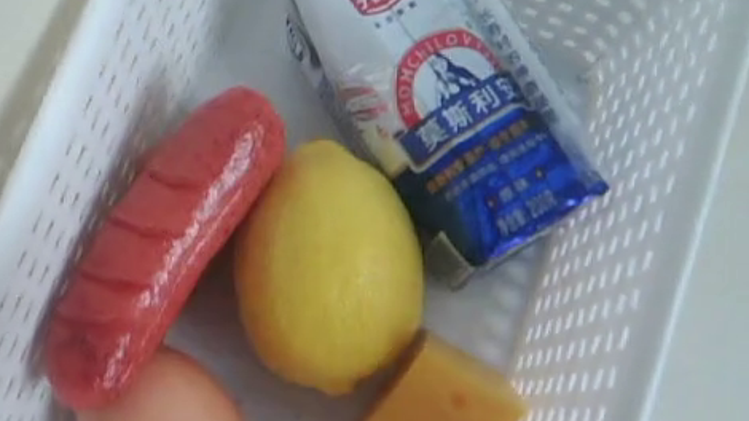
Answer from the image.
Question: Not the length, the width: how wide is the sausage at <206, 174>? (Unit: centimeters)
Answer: 2.7 cm

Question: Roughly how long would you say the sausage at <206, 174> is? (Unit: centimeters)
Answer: About 9.2 cm.

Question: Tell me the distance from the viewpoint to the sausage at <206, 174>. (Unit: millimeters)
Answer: Estimated at 202 mm.

